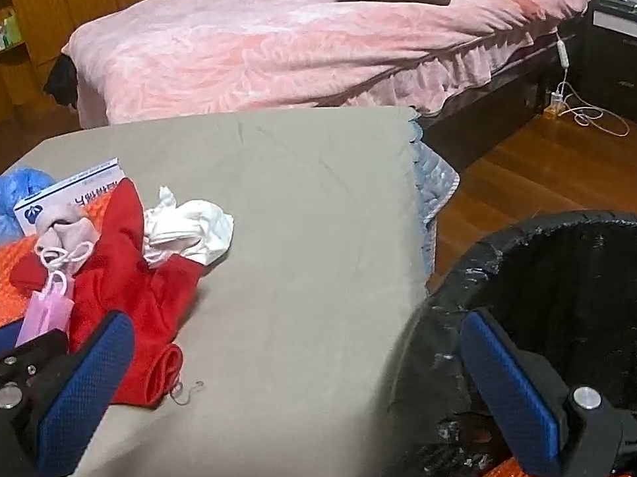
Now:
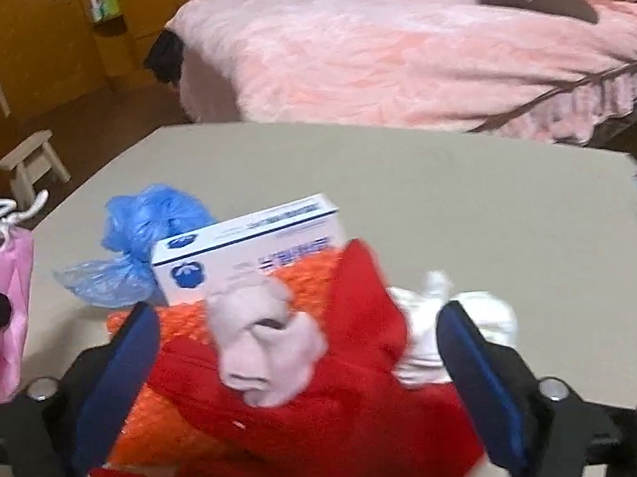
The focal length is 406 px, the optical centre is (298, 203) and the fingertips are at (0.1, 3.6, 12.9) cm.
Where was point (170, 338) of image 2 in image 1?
[24, 256]
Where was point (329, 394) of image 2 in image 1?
[97, 264]
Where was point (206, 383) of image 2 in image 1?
[38, 272]
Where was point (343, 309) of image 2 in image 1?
[111, 215]
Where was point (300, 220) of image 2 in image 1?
[96, 172]
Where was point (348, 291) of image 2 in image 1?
[115, 204]
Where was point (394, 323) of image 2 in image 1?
[134, 217]
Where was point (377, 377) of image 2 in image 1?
[122, 248]
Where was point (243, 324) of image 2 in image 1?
[48, 224]
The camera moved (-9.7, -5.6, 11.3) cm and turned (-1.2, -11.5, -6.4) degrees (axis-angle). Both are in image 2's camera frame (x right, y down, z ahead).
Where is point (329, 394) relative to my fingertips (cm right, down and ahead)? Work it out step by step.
In image 1: (97, 264)
Lens distortion: too large to triangulate
Depth by eye ≈ 15.1 cm
Right of the camera ≈ 1.2 cm
Down from the camera ≈ 7.7 cm
Offset = (right, down, depth) - fingertips = (1.2, 7.7, 15.1) - (0.1, 3.6, 12.9) = (1.1, 4.1, 2.2) cm
Would closing now pinch that exact spot? no
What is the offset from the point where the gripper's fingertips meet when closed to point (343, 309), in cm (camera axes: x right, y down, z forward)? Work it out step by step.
In image 1: (111, 215)
Lens distortion: too large to triangulate
Depth by eye ≈ 17.4 cm
Right of the camera ≈ 2.0 cm
Down from the camera ≈ 4.7 cm
Offset = (right, down, depth) - fingertips = (2.0, 4.7, 17.4) - (0.1, 3.6, 12.9) = (1.9, 1.1, 4.5) cm
Would closing now pinch that exact spot? no
